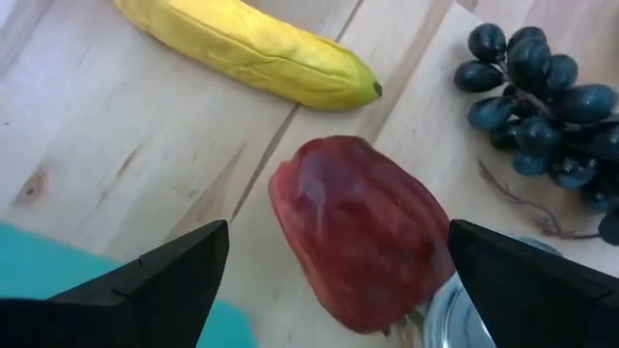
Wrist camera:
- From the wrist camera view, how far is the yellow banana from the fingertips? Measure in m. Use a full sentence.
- Right now, the yellow banana is 0.073 m from the gripper tips.
